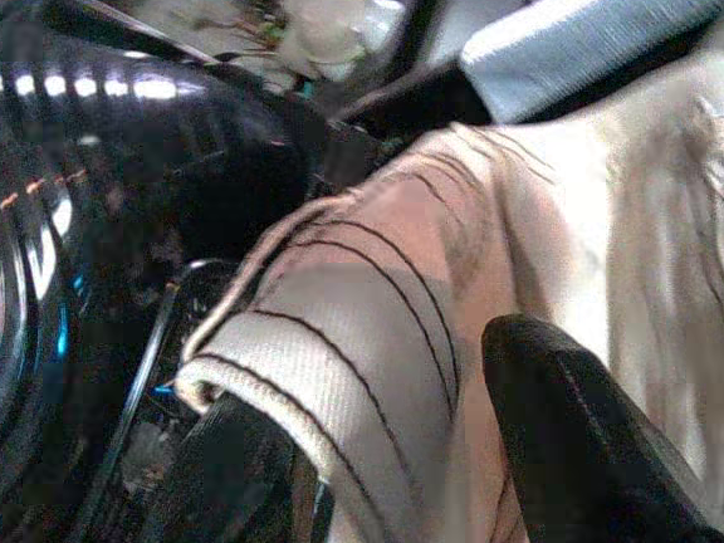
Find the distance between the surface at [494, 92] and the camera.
approx. 28.6 cm
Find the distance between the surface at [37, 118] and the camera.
approx. 35.0 cm
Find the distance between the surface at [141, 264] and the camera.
approx. 35.9 cm
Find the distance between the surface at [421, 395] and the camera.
approx. 8.4 cm
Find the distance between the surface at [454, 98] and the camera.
approx. 31.8 cm
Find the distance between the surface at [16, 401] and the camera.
approx. 34.9 cm
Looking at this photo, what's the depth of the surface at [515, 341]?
approx. 8.3 cm
